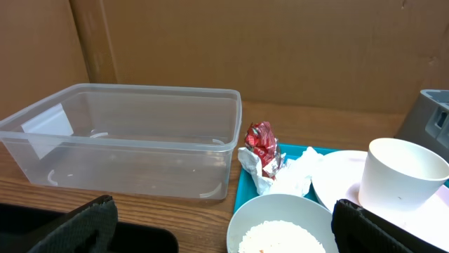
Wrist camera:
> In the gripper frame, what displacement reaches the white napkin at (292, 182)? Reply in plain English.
The hand-frame displacement from the fingertips to the white napkin at (292, 182) is 0.091 m right, 0.131 m down and 0.175 m forward.
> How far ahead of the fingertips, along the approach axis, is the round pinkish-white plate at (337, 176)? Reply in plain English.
I'd say 0.208 m.
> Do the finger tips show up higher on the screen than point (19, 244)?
Yes.
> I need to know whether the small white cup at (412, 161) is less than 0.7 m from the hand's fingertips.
Yes.
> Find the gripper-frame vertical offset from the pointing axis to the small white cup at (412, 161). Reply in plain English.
The gripper's vertical error to the small white cup at (412, 161), expressed in its own frame, is 0.088 m down.
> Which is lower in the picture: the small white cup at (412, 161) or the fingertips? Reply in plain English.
In the picture, the fingertips appear lower than the small white cup at (412, 161).
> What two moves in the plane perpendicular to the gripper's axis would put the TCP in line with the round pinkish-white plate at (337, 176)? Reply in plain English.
The gripper should go 0.172 m right and 0.148 m down.
